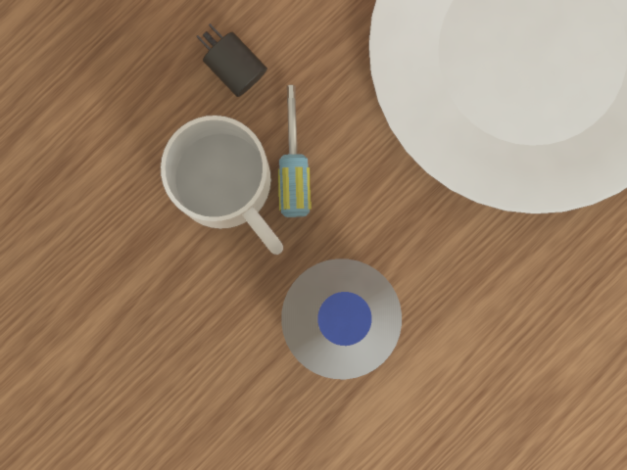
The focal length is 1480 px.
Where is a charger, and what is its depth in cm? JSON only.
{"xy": [232, 62], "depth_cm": 110.6}
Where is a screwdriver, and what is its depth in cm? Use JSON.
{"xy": [293, 169], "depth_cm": 110.6}
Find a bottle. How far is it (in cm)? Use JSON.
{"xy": [341, 318], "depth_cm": 82.1}
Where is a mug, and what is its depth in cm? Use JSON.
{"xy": [218, 175], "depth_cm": 112.4}
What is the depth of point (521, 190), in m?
1.110
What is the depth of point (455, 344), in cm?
112.0
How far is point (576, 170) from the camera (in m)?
1.115
